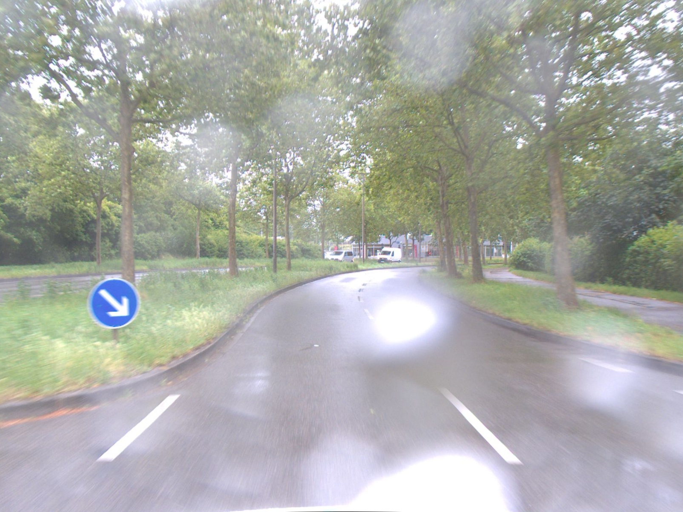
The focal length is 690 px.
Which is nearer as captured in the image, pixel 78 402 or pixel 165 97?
pixel 78 402

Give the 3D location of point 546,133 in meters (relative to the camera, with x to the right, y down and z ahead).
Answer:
(5.31, -3.02, 17.86)

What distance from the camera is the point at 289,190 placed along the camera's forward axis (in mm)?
45447

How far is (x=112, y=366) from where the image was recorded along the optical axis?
8200 mm

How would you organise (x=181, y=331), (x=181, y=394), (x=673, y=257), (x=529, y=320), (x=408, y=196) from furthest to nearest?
(x=408, y=196)
(x=673, y=257)
(x=529, y=320)
(x=181, y=331)
(x=181, y=394)

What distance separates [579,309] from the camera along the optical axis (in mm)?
16817

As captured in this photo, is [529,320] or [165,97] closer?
[529,320]

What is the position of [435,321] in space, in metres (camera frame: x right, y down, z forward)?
(2.25, 1.50, 16.49)

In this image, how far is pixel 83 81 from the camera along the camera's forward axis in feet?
63.2

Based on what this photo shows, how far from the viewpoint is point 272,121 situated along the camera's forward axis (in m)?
22.4

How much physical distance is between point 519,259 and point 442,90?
5218 centimetres

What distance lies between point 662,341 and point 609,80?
6.16 m

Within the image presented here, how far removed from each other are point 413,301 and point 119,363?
15582 millimetres

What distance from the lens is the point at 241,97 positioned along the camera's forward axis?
19.7m

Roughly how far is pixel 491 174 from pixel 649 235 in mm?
9216

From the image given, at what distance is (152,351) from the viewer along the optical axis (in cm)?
846

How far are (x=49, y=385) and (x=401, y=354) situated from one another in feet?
17.1

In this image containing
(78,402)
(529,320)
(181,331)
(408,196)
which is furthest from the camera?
(408,196)

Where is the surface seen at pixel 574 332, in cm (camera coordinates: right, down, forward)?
(446, 140, 1320)

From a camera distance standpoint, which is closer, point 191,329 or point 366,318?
point 191,329

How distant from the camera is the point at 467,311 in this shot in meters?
20.0

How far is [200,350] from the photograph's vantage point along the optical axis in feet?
28.8

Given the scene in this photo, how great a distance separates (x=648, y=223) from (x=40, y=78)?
30553 mm
